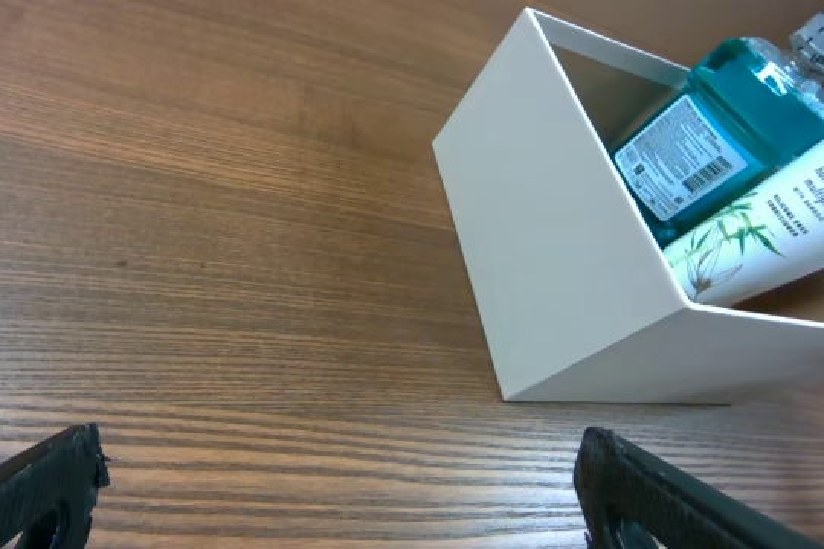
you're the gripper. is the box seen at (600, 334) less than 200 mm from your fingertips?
yes
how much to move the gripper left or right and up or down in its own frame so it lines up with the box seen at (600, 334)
right: 103 mm / down: 35 mm
